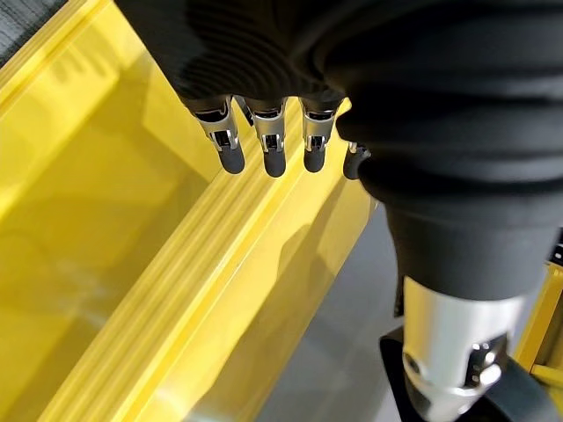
Question: Between the point at (434, 49) and the point at (508, 319), which is nearer the lens?
Answer: point at (434, 49)

Question: How far off is the point at (473, 120) from whoever took this picture (mm)?
Answer: 46

Question: I want to know how far the point at (286, 45) is from the camera. (Unit: mm)
Answer: 63

Question: i need the depth for the point at (375, 145)
(Unit: mm)
Answer: 59

Question: Let me know the depth of the point at (458, 143). (Unit: mm)
Answer: 48

Question: If I'm looking through this camera, how far away is the point at (122, 317) (mm)?
Answer: 164

